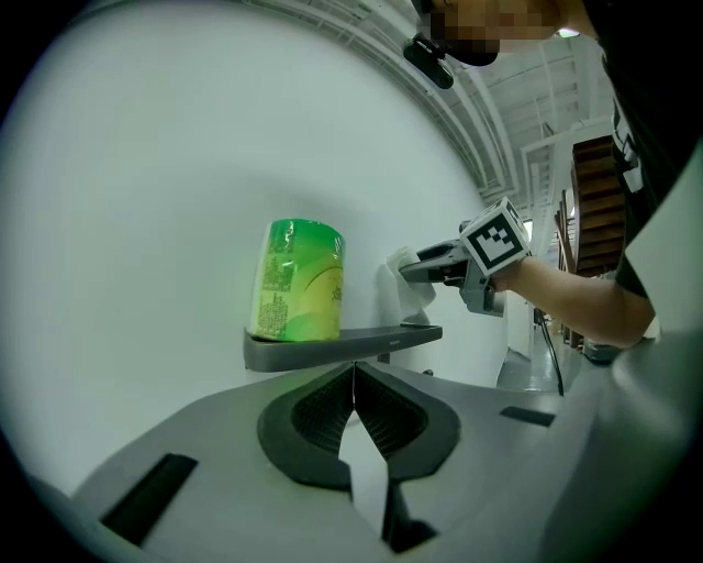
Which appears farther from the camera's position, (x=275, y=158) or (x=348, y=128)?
(x=348, y=128)

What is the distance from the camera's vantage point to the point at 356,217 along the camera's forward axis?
0.29m

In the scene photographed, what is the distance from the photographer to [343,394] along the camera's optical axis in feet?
0.30

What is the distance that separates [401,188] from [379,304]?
32.5cm

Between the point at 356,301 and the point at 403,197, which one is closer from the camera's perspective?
the point at 356,301

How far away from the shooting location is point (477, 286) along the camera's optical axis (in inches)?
8.15

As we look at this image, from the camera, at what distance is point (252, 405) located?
5.3 centimetres

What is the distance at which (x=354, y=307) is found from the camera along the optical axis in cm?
26.7

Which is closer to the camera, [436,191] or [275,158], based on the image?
[275,158]

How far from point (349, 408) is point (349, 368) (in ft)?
0.11

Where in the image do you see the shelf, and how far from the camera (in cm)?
(342, 346), 13.8 cm

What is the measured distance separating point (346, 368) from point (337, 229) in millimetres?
220

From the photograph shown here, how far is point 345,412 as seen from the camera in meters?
0.10

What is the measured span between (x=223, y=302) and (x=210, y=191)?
0.460ft

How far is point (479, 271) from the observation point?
0.643 feet

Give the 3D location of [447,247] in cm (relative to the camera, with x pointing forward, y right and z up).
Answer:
(27.7, 17.6, 6.1)

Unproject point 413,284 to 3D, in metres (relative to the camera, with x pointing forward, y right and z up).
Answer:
(0.279, 0.108, -0.005)

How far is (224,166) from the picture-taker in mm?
165
